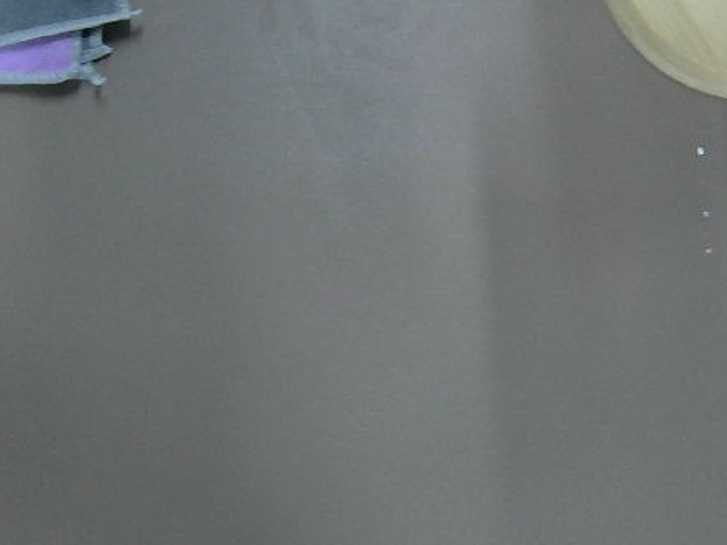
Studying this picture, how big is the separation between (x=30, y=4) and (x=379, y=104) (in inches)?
6.55

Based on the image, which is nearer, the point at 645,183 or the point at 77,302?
the point at 77,302

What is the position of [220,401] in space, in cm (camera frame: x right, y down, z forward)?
(-6.5, 5.8, 33.8)

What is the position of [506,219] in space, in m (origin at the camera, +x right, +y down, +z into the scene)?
(0.065, -0.024, 0.355)

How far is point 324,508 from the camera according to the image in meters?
0.338

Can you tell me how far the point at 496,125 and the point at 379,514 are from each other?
0.185 m

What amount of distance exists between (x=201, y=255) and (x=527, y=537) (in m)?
0.195

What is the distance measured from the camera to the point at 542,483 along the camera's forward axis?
1.136ft

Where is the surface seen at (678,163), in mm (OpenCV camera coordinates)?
(145, -50, 363)

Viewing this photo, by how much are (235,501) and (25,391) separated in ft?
0.352

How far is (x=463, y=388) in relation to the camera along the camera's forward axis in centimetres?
34.7

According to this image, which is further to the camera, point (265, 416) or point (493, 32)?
point (493, 32)

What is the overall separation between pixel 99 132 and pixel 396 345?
0.168 metres

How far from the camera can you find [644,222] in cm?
35.9

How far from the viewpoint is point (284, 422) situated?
340mm

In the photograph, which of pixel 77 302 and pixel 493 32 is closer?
pixel 77 302

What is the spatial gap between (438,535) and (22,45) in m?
0.292

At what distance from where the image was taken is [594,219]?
35.8cm

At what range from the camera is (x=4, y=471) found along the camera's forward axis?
32.9cm

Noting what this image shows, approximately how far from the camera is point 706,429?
1.160 ft

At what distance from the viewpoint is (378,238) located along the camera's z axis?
1.147ft
